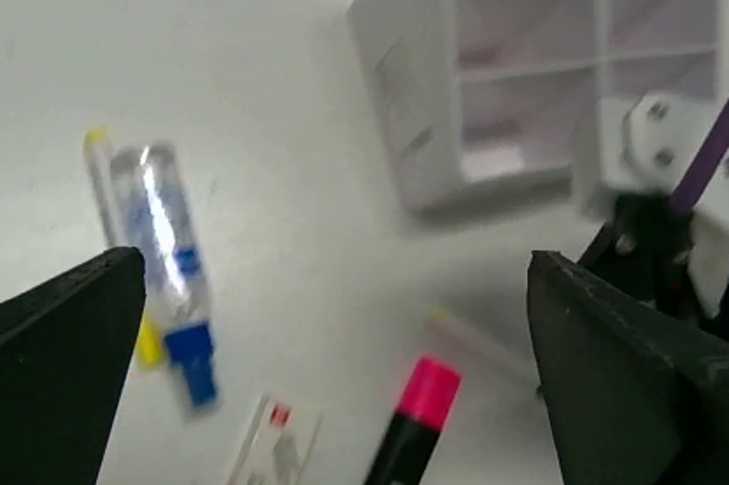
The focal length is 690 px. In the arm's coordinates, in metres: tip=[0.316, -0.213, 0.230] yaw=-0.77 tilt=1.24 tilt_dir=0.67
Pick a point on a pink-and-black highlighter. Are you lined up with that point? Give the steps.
Pink-and-black highlighter: pixel (396, 461)
Where the gripper would land if it went straight down: (188, 349)
Error right in the picture ≈ 0.112 m
Error up in the picture ≈ -0.051 m
Picture right, in the arm's axes = (cos(yaw), sin(yaw)) = (cos(-0.77), sin(-0.77)) = (0.718, -0.696)
Picture up, in the arm's axes = (-sin(yaw), cos(yaw)) = (0.696, 0.718)
Move = error right * picture right + error up * picture up = 0.112 * (0.718, -0.696) + (-0.051) * (0.696, 0.718) = (0.045, -0.115) m
Goal = tip + move = (0.316, -0.213) + (0.045, -0.115) = (0.361, -0.328) m
Length of the move = sqrt(0.045^2 + (-0.115)^2) = 0.123 m
Lined up (within 0.02 m)? 0.123 >= 0.02, so no
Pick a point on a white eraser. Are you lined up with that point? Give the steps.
White eraser: pixel (268, 457)
Where the gripper would land if it went straight down: (188, 349)
Error right in the picture ≈ 0.044 m
Error up in the picture ≈ -0.048 m
Picture right, in the arm's axes = (cos(yaw), sin(yaw)) = (cos(-0.77), sin(-0.77)) = (0.718, -0.696)
Picture up, in the arm's axes = (-sin(yaw), cos(yaw)) = (0.696, 0.718)
Move = error right * picture right + error up * picture up = 0.044 * (0.718, -0.696) + (-0.048) * (0.696, 0.718) = (-0.002, -0.065) m
Goal = tip + move = (0.316, -0.213) + (-0.002, -0.065) = (0.314, -0.278) m
Length of the move = sqrt((-0.002)^2 + (-0.065)^2) = 0.065 m
Lined up (within 0.02 m)? 0.065 >= 0.02, so no
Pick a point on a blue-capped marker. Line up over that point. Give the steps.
Blue-capped marker: pixel (169, 268)
Where the gripper would land if it went straight down: (188, 349)
Error right in the picture ≈ -0.012 m
Error up in the picture ≈ 0.037 m
Picture right, in the arm's axes = (cos(yaw), sin(yaw)) = (cos(-0.77), sin(-0.77)) = (0.718, -0.696)
Picture up, in the arm's axes = (-sin(yaw), cos(yaw)) = (0.696, 0.718)
Move = error right * picture right + error up * picture up = -0.012 * (0.718, -0.696) + 0.037 * (0.696, 0.718) = (0.017, 0.035) m
Goal = tip + move = (0.316, -0.213) + (0.017, 0.035) = (0.333, -0.178) m
Length of the move = sqrt(0.017^2 + 0.035^2) = 0.039 m
Already lined up (within 0.02 m)? 0.039 >= 0.02, so no
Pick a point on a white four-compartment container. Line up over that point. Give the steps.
White four-compartment container: pixel (545, 23)
Where the gripper would land if it went straight down: (188, 349)
Error right in the picture ≈ 0.183 m
Error up in the picture ≈ 0.191 m
Picture right, in the arm's axes = (cos(yaw), sin(yaw)) = (cos(-0.77), sin(-0.77)) = (0.718, -0.696)
Picture up, in the arm's axes = (-sin(yaw), cos(yaw)) = (0.696, 0.718)
Move = error right * picture right + error up * picture up = 0.183 * (0.718, -0.696) + 0.191 * (0.696, 0.718) = (0.264, 0.010) m
Goal = tip + move = (0.316, -0.213) + (0.264, 0.010) = (0.580, -0.203) m
Length of the move = sqrt(0.264^2 + 0.010^2) = 0.264 m
Already lined up (within 0.02 m)? 0.264 >= 0.02, so no
